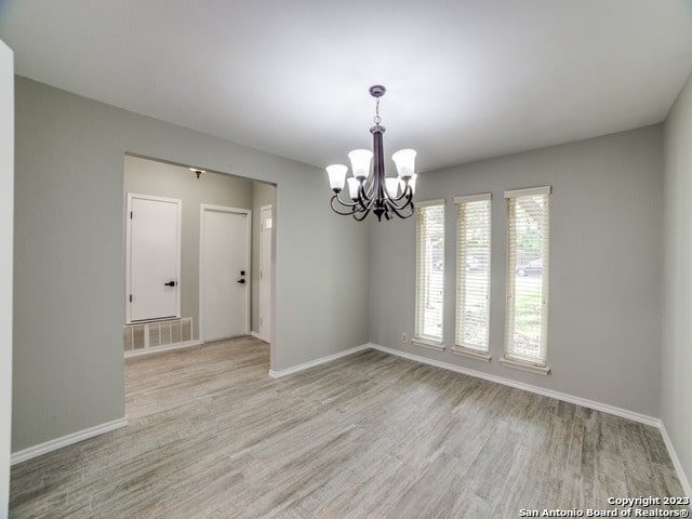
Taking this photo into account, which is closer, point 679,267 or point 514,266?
point 679,267

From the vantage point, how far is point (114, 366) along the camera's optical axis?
96.4 inches

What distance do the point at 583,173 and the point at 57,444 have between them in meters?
5.00

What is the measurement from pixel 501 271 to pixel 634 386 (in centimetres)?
148

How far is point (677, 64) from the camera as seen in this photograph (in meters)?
1.81

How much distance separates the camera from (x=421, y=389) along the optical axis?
3258mm

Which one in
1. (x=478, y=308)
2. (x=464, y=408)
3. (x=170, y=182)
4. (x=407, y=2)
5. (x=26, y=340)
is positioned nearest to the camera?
(x=407, y=2)

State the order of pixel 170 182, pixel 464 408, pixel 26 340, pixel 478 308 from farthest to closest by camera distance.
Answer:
pixel 170 182 → pixel 478 308 → pixel 464 408 → pixel 26 340

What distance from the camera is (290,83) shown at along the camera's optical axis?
207cm

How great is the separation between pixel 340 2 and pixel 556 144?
276cm

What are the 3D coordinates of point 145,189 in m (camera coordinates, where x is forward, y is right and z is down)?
(4.29, -2.86, -1.00)

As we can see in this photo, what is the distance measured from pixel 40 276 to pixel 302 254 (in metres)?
2.37

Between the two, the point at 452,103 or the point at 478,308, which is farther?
the point at 478,308

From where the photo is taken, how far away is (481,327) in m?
3.63

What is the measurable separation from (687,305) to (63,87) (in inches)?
179

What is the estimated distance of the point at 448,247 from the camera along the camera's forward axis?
3.87 meters

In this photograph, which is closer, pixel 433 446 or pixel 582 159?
pixel 433 446

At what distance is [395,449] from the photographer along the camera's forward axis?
2.25m

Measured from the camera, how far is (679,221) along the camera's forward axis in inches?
83.0

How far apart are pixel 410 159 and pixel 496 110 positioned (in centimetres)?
99

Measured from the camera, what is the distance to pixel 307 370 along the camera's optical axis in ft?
12.5

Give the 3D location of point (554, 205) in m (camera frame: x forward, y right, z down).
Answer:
(3.10, 2.15, -0.55)

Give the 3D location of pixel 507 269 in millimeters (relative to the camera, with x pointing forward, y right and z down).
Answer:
(3402, 1833, 116)
